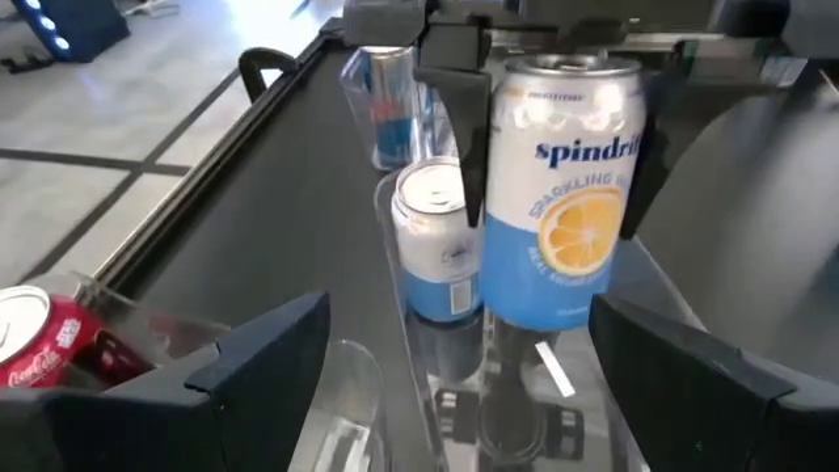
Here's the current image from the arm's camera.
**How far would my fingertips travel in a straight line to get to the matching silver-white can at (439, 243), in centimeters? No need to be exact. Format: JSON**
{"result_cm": 16}

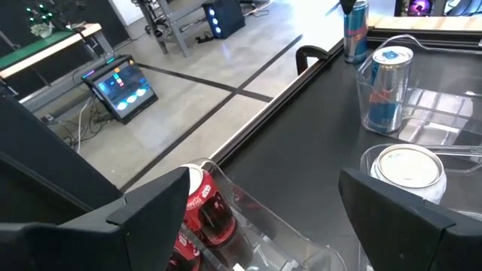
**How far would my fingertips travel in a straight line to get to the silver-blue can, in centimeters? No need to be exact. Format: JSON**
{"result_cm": 21}

